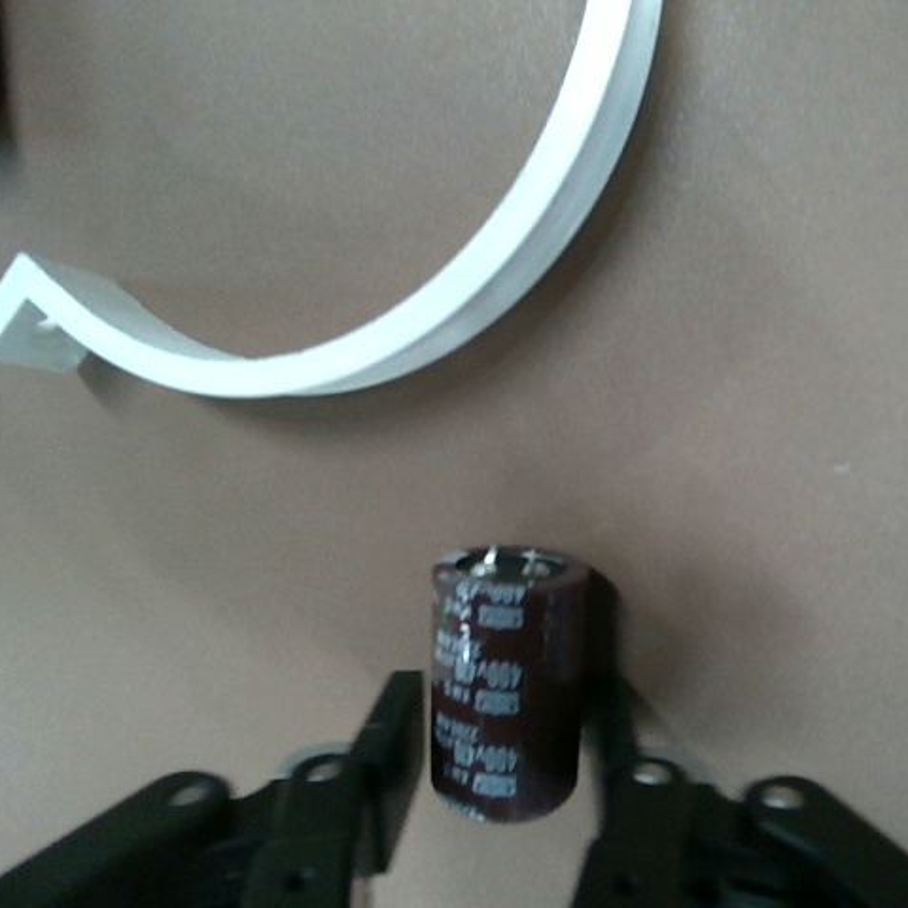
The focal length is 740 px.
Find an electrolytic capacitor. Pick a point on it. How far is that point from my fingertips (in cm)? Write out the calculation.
Where the fingertips would meet: at (506, 739), depth ≈ 16.4 cm
Electrolytic capacitor: at (507, 683), depth ≈ 12.6 cm
Ahead = object depth - fingertip depth = 12.6 - 16.4 = -3.8 cm
Right of the fingertips ≈ 0.3 cm
Down from the fingertips ≈ -2.4 cm
Straight-line distance = √(ahead² + right² + down²) = √((-3.8)² + 0.3² + (-2.4)²) = 4.5 cm
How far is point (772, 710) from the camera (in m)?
0.146
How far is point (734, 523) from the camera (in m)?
0.143
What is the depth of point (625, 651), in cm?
15.3
